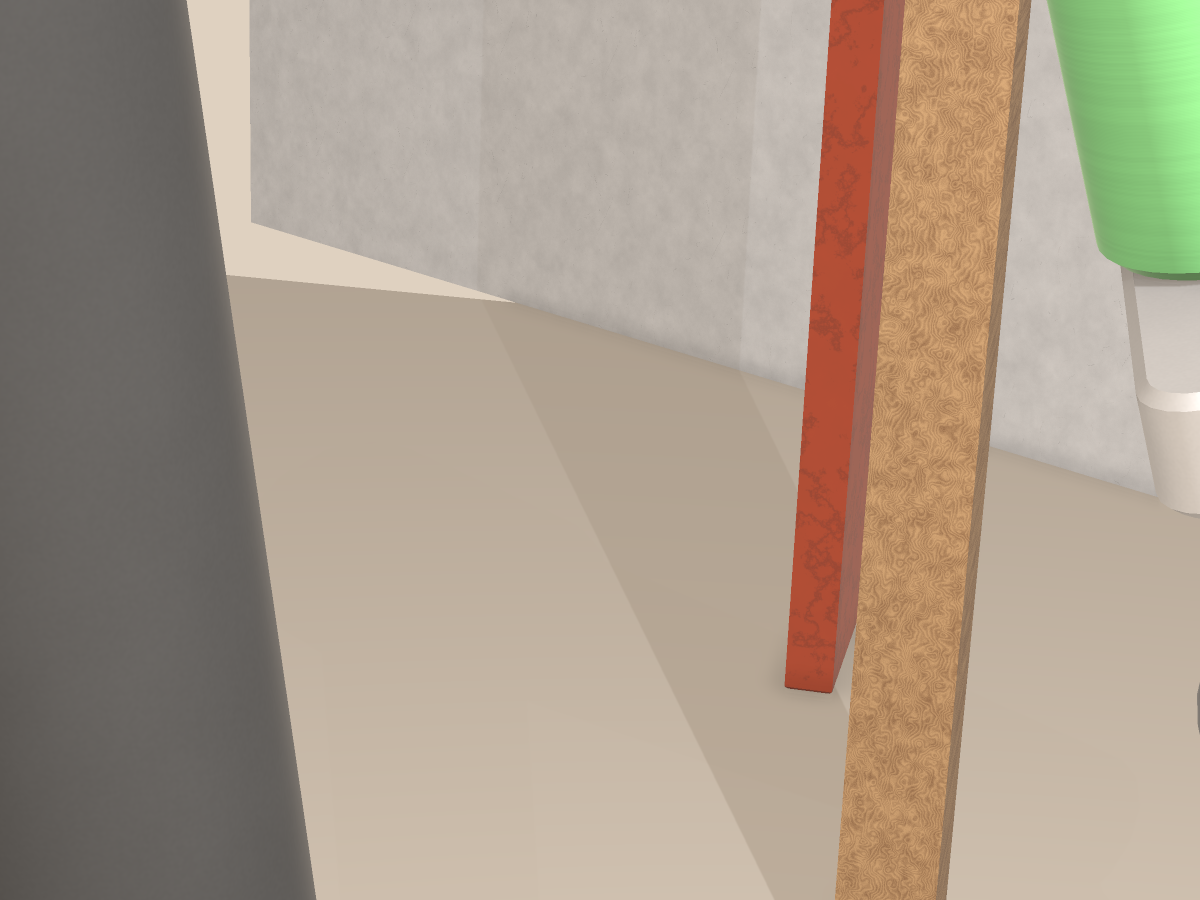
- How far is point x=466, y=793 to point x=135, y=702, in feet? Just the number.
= 8.1
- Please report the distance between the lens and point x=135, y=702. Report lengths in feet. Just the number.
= 1.0
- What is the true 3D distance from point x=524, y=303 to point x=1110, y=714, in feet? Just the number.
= 7.3
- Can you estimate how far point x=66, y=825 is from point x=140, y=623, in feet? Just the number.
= 0.1
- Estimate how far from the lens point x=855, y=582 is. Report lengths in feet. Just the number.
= 10.6
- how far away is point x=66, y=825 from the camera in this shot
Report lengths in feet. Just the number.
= 1.0
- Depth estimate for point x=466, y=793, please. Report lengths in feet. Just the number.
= 9.0
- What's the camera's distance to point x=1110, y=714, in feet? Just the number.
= 10.0
